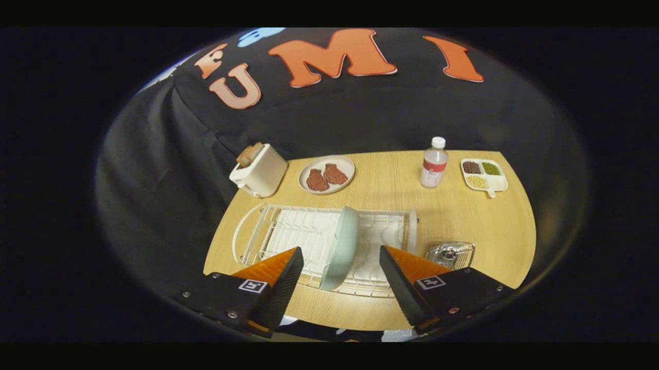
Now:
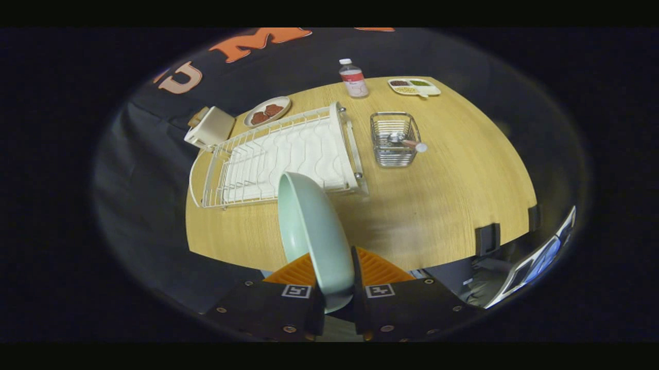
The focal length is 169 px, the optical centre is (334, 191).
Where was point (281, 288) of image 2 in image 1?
on the gripper
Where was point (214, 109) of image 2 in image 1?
[268, 148]
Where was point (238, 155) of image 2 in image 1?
[287, 220]
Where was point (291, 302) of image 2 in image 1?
on the gripper
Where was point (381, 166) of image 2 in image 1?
hidden
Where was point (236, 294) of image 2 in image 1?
on the gripper
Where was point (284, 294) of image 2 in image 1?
on the gripper
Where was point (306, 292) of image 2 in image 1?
on the gripper
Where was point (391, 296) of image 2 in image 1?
on the gripper
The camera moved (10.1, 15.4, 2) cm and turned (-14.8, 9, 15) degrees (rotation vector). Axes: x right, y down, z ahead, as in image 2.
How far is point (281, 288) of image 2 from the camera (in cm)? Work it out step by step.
Same point in image 1: it moves with the camera, so can't triangulate
Estimated depth ≈ 7.3 cm
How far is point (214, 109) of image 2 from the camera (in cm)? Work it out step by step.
Same point in image 1: (268, 148)
Lens distortion: too large to triangulate
Estimated depth ≈ 46.0 cm
